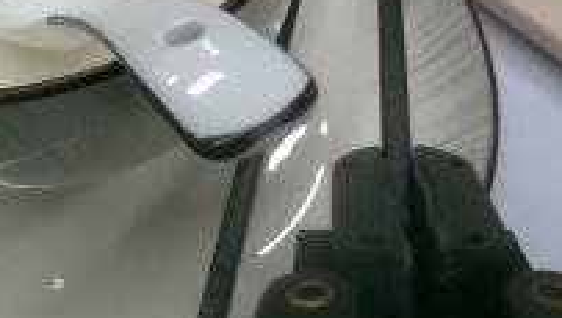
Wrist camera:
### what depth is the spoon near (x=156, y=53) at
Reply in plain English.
That's 3.2 inches.

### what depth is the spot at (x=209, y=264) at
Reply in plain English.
That's 5.9 inches.

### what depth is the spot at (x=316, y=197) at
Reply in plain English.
That's 6.3 inches.

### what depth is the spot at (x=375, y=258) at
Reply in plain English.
That's 3.0 inches.

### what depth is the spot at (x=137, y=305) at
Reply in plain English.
That's 5.7 inches.

